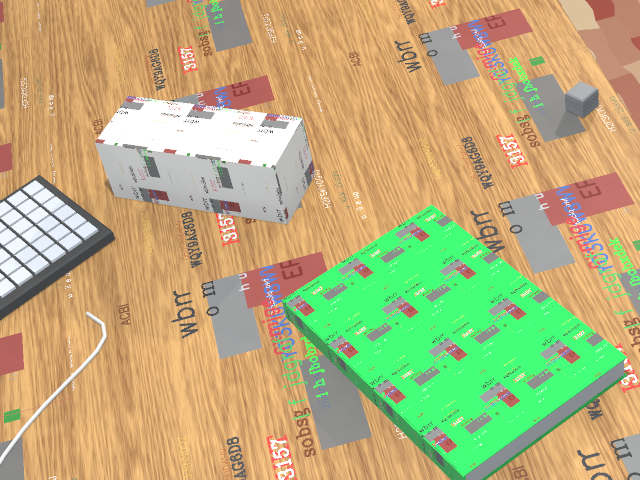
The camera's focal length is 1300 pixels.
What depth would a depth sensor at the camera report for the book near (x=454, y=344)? It's 105.2 cm away.
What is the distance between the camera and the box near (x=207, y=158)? It's about 119.3 cm away.
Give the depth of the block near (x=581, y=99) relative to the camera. Roughly 124.2 cm from the viewpoint.
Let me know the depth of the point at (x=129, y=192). Somewhere near 127.3 cm.
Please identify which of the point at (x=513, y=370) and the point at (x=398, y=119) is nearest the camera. That's the point at (x=513, y=370).
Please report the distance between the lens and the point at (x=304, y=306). About 110.9 cm.
